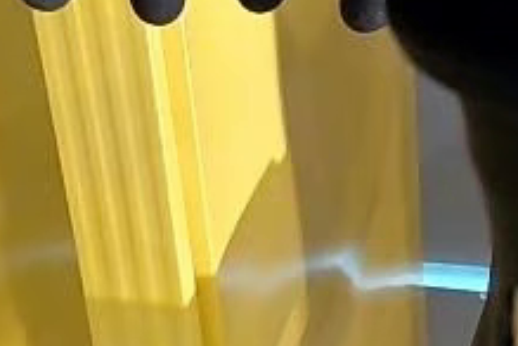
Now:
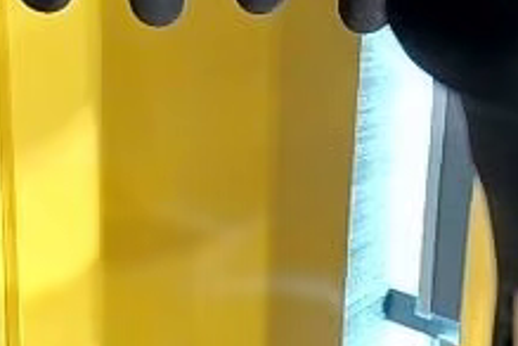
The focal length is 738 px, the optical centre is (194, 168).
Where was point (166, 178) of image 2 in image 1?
out of view
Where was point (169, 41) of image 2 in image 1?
out of view
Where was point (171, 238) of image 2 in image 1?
out of view
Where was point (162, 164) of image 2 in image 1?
out of view
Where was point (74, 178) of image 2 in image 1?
out of view
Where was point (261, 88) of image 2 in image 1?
out of view
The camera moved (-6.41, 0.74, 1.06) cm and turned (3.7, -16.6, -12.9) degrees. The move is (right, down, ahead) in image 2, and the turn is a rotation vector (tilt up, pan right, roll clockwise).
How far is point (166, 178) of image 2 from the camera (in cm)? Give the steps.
In image 1: out of view, so can't triangulate
Estimated depth ~ 58.5 cm
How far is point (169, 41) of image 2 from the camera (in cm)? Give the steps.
In image 1: out of view, so can't triangulate
Estimated depth ~ 57.0 cm
